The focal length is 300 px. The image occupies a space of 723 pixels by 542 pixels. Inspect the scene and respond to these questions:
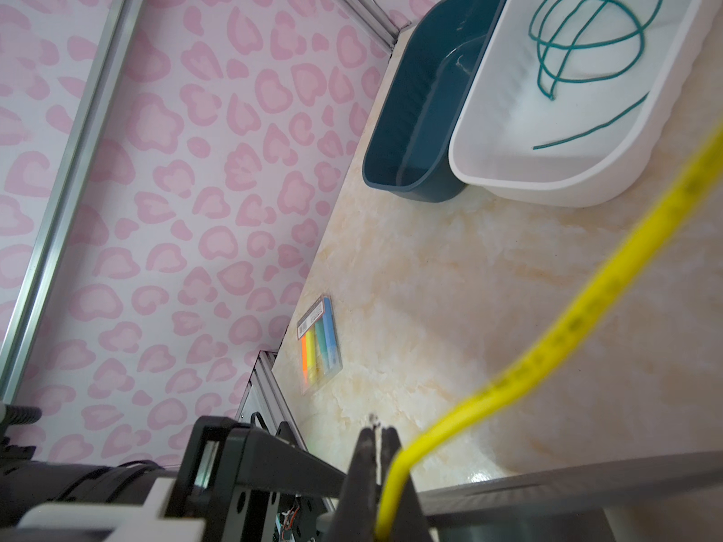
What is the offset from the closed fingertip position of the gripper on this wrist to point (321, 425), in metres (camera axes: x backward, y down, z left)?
(-0.378, 0.173, 0.064)

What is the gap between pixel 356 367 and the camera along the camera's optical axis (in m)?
0.442

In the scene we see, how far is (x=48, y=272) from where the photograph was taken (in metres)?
0.495

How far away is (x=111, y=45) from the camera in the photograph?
0.460 metres

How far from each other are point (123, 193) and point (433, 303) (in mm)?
551

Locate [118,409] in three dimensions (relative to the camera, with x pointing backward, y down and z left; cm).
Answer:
(-63.1, 26.1, 48.5)

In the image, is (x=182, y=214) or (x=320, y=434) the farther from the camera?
(x=182, y=214)

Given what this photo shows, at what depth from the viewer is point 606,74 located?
0.264 metres

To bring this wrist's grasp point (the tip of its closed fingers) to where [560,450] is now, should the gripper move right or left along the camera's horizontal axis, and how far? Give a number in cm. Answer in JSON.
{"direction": "right", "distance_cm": 14.9}

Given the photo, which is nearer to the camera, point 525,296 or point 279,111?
point 525,296

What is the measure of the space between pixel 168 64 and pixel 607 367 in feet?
2.311

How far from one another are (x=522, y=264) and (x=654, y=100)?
143 millimetres

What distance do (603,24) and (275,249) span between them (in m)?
0.618

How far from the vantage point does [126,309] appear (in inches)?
23.33

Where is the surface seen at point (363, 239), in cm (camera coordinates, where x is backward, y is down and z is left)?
(-51.4, -4.9, -0.6)

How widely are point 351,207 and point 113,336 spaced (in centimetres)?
50.2

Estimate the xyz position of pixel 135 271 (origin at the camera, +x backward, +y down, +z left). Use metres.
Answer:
(-0.583, 0.000, 0.416)

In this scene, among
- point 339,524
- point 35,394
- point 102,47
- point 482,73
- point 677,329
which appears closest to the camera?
point 339,524

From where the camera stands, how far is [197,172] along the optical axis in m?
0.585

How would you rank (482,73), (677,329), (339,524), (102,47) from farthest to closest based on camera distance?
(102,47) → (482,73) → (677,329) → (339,524)

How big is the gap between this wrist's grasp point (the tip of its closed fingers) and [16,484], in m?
0.181

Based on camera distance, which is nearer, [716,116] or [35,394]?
[716,116]

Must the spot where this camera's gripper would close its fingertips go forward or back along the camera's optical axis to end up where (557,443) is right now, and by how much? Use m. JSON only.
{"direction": "forward", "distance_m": 0.132}

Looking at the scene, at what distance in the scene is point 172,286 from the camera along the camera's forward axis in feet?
2.026

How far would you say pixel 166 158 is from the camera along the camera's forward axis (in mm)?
556

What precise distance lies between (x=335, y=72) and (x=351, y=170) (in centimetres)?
21.1

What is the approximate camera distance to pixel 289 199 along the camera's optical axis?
67.8 cm
